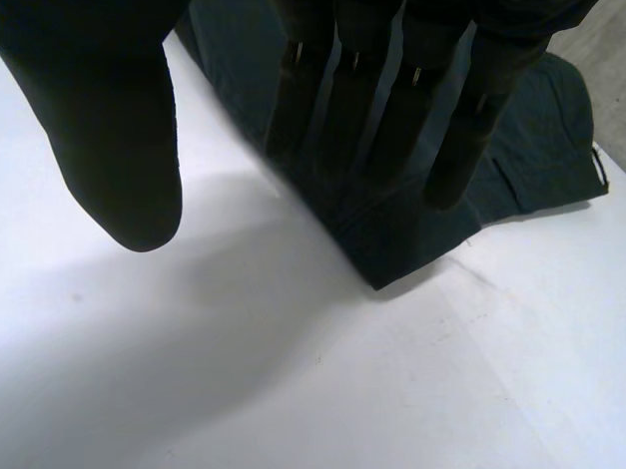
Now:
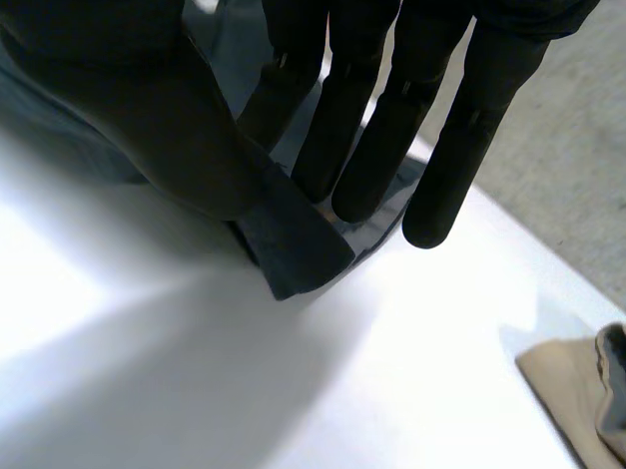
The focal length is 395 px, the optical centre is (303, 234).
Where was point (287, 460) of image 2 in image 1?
[483, 421]
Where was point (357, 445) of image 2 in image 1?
[536, 426]
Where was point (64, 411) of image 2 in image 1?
[341, 344]
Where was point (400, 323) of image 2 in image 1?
[573, 332]
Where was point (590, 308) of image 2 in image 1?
out of view
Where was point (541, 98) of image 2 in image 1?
out of view
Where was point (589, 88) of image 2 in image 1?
out of view
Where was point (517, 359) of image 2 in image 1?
out of view
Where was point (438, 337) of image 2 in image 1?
[608, 353]
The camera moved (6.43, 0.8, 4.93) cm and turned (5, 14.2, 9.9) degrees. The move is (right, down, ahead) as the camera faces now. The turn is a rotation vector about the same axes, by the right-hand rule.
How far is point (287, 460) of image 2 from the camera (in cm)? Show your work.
Match in image 1: (483, 421)
Lens distortion: small
With the camera's turn undone = (483, 421) rotated by (-5, -14.2, -9.9) degrees = (410, 422)
Shift in x = 410 - 287 = 123 px
Pixels from centre = 410 - 303 = 107 px
Depth = (focal length * move right - pixels from centre * move ahead) / shift = (395 * 6.43 - 107 * 4.93) / 123 = (2539.85 - 527.51) / 123 = 2012.34 / 123 = 16.4 cm
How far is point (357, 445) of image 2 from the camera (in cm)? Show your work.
Match in image 1: (536, 426)
Lens distortion: small
With the camera's turn undone = (536, 426) rotated by (-5, -14.2, -9.9) degrees = (454, 413)
Shift in x = 454 - 357 = 97 px
Pixels from centre = 454 - 303 = 151 px
Depth = (focal length * move right - pixels from centre * move ahead) / shift = (395 * 6.43 - 151 * 4.93) / 97 = (2539.85 - 744.43) / 97 = 1795.42 / 97 = 18.5 cm
